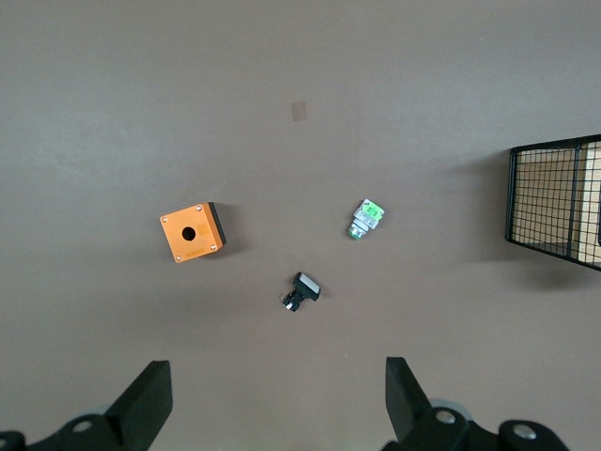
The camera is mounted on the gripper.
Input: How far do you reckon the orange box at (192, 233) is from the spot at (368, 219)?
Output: about 11.0 in
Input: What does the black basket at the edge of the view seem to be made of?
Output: Metal wire
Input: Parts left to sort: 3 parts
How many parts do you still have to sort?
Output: I still have 3 parts to sort.
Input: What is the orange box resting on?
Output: The plain grey surface
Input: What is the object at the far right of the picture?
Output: A black wire basket
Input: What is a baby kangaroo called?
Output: A joey
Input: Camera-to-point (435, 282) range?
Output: about 24.9 in
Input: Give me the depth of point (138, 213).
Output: about 24.5 in
